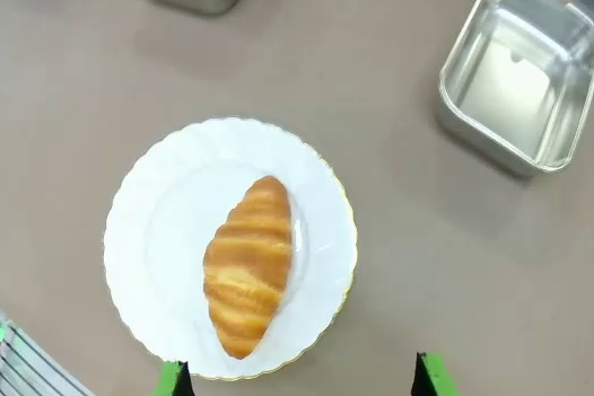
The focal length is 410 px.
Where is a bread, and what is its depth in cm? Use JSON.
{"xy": [247, 265], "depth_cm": 29.9}
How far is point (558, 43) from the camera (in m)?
0.304
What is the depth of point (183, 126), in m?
0.361
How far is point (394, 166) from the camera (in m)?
0.335
